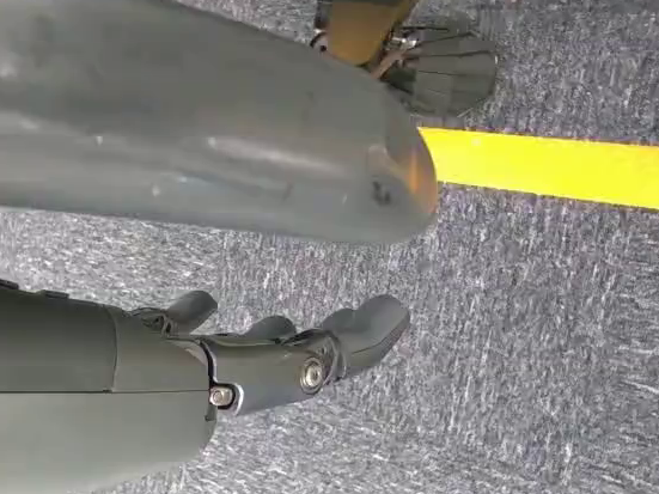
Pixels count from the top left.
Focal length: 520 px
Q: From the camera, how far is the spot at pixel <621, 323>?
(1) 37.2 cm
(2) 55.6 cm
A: 2
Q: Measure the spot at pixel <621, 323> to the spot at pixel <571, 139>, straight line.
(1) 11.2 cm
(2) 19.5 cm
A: 2
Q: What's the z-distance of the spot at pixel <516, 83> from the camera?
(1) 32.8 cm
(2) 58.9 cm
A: 2
